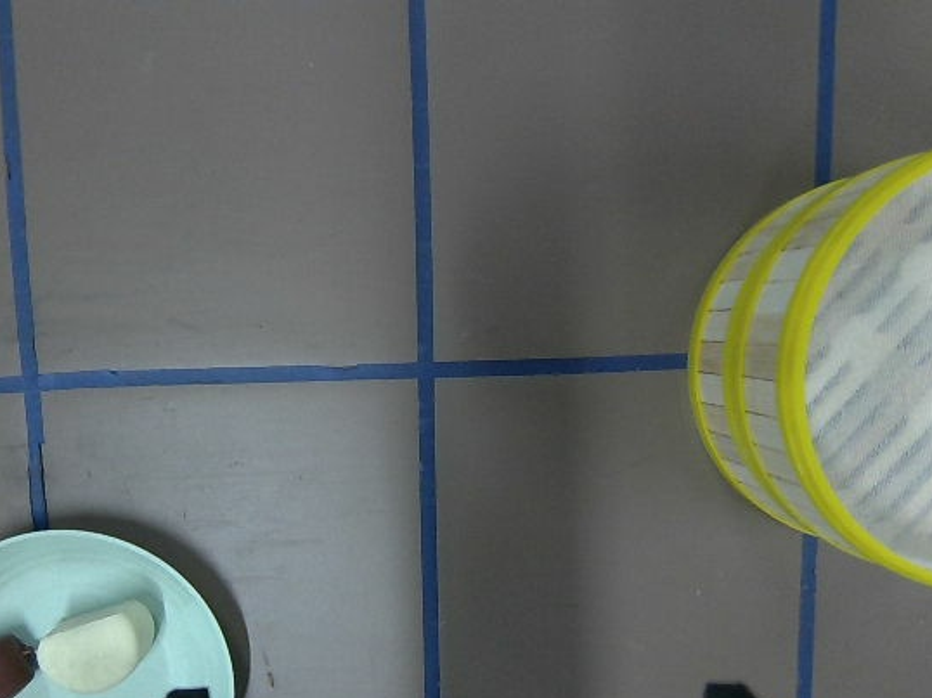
left or right: which way must the cream bun shift to be centred horizontally in the frame? Answer in JSON. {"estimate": "right"}
Is the cream bun wider than 3cm in width? Answer in JSON. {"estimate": true}
